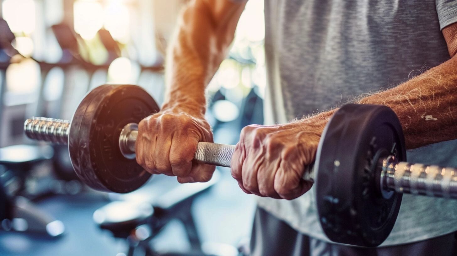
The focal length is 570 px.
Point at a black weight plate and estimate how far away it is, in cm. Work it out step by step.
Pixel: (357, 174)
Edges: (351, 244), (362, 105)
Apparent size = √((362 − 351)² + (244 − 105)²) = 139 px
True size ≈ 19.5 cm
Distance from the camera = focal length × true size / apparent size = 570 × 19.5 / 139 = 80.0 cm
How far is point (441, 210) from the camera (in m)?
1.145
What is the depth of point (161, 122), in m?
1.077
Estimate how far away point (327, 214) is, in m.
0.801
